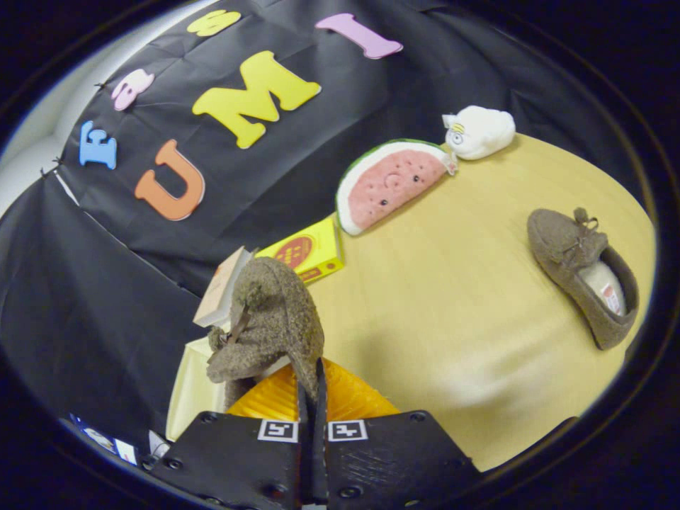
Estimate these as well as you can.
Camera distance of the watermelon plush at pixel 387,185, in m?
0.464 m
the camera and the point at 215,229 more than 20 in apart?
yes
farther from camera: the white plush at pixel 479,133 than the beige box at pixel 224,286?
no
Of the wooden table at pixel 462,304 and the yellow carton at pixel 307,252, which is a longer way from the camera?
the yellow carton
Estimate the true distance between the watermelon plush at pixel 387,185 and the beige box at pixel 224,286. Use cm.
50.4 cm
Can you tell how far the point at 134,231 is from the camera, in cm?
75.3 cm
